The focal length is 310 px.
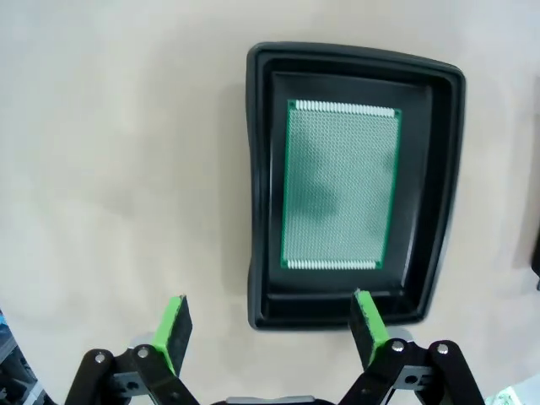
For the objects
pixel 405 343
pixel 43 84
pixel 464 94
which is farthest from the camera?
pixel 43 84

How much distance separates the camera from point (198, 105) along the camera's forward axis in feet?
0.635

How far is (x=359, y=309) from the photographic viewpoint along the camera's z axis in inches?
4.99

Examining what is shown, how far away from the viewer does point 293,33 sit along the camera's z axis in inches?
7.10

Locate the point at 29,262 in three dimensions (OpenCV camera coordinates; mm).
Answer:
(-234, 55, 228)

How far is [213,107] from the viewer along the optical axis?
0.637ft

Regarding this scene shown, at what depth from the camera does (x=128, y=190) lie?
0.686ft

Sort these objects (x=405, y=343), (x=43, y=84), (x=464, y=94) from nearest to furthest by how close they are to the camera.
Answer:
(x=405, y=343)
(x=464, y=94)
(x=43, y=84)

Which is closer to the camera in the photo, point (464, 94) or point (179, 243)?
point (464, 94)

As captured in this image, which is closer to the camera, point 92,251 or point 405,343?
point 405,343

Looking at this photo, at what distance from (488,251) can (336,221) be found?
0.519ft

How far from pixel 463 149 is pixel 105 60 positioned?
0.279 m

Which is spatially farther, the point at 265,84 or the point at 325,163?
the point at 325,163

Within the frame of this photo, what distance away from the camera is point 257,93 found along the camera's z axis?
165 millimetres

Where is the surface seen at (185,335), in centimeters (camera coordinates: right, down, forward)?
(-3.9, 6.0, 12.9)

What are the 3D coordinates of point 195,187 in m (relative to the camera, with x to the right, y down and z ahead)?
(-0.052, -0.013, 0.210)

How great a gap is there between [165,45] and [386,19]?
0.156 metres

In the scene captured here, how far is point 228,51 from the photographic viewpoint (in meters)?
0.183

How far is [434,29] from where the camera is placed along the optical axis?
176mm

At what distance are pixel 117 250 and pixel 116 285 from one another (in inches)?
1.39

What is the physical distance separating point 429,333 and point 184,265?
0.239m

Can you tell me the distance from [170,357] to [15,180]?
9.05 inches

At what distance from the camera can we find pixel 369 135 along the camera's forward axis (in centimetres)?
19.9
